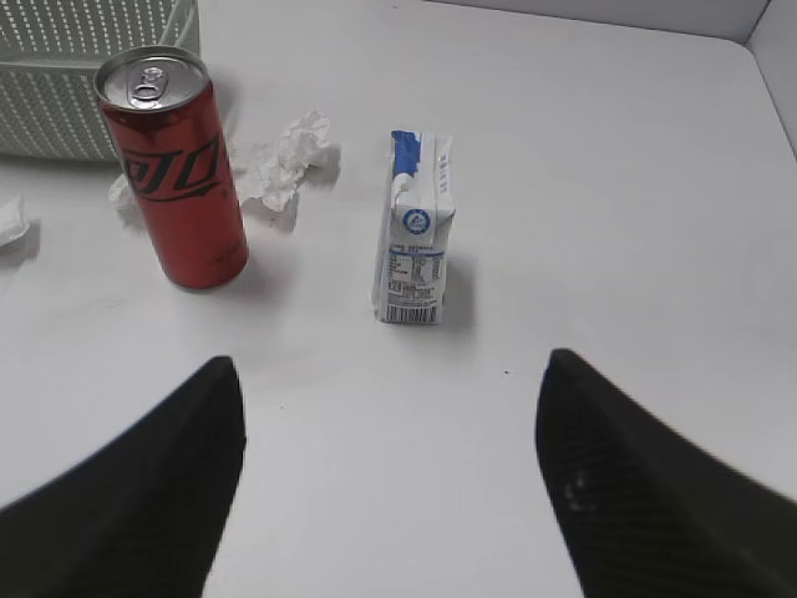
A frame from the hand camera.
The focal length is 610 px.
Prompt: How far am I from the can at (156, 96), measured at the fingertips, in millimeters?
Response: Approximately 235 millimeters

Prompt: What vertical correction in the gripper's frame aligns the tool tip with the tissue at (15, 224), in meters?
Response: Down 0.062 meters

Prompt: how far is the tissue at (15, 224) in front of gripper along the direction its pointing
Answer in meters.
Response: Approximately 0.284 meters

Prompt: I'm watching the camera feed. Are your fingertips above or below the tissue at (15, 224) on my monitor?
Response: Below

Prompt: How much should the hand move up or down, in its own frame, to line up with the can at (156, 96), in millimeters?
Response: Up 30 millimeters

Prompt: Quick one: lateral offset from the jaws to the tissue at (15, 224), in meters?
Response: Left 0.241 meters

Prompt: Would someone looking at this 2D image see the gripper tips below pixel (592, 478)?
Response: No

